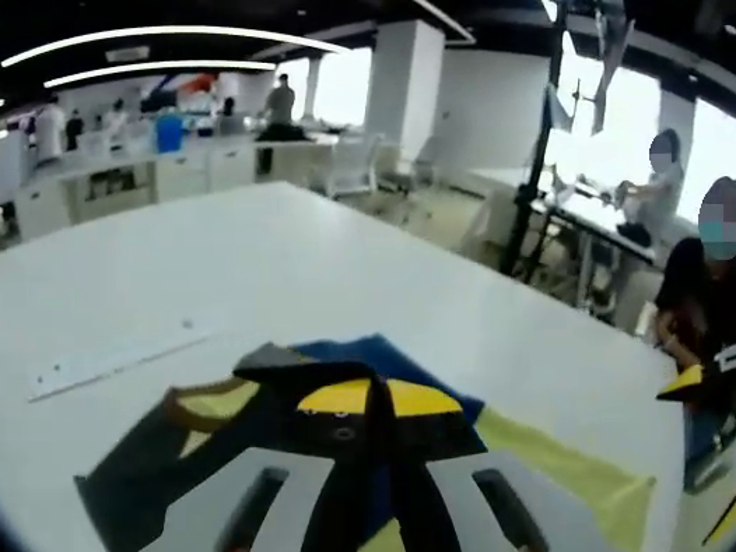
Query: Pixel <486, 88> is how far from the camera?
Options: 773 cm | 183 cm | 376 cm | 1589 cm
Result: 376 cm
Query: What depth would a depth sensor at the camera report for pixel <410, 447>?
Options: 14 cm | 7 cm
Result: 7 cm
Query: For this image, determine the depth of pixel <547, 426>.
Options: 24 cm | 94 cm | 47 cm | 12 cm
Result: 24 cm
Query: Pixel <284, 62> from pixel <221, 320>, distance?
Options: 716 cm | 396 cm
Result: 716 cm
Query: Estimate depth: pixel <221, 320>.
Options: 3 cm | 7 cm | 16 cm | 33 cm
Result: 33 cm
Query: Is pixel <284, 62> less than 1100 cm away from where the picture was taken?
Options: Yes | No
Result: Yes
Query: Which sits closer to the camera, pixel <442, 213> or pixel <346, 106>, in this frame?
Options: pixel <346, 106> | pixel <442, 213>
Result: pixel <442, 213>
